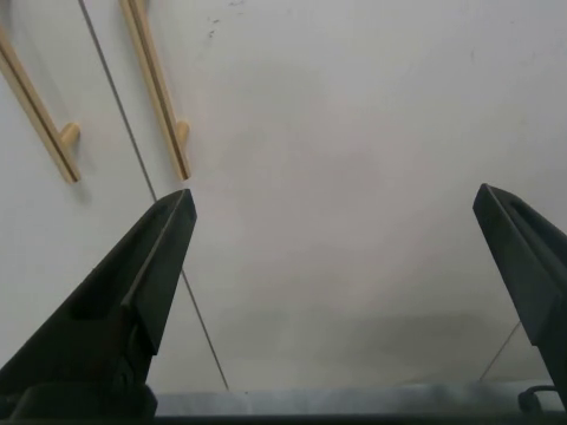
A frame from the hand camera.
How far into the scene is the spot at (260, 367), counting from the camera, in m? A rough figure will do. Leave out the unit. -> 0.57
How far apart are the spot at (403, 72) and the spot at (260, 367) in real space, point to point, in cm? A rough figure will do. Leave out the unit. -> 47
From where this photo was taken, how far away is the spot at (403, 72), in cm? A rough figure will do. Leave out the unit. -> 24
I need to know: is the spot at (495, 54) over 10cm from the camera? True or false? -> true
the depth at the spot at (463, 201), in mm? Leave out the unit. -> 325
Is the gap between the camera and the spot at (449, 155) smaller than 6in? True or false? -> false
